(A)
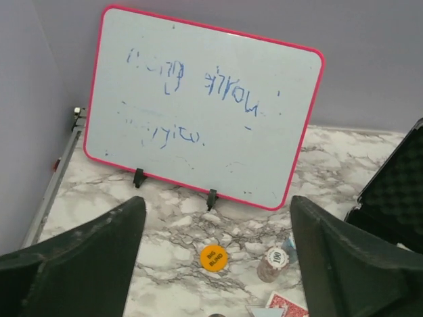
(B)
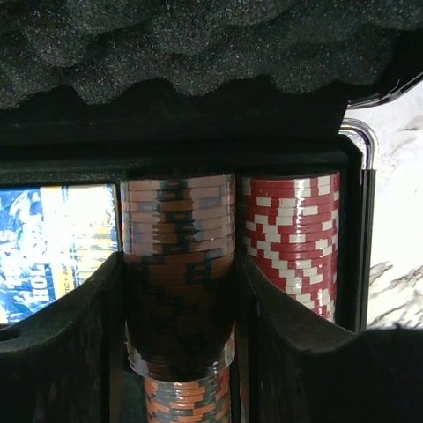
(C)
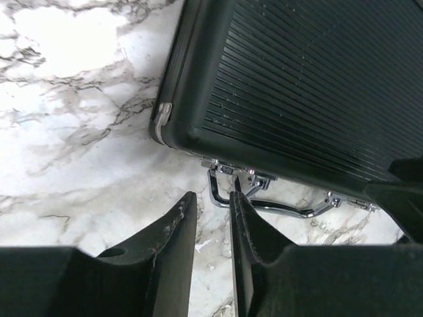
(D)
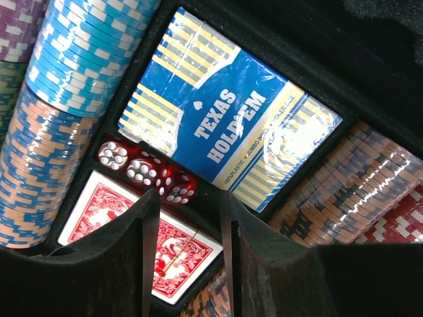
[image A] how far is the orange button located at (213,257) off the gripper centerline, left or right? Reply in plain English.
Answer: The lateral offset of the orange button located at (213,257) from the gripper fingertips is 0.027 meters left.
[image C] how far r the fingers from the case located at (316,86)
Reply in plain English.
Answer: From the end effector fingertips to the case located at (316,86) it is 0.122 meters.
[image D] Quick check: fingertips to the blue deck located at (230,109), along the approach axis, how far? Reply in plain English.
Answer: Only counting the approach direction, the blue deck located at (230,109) is forward of the fingertip plane by 0.025 meters.
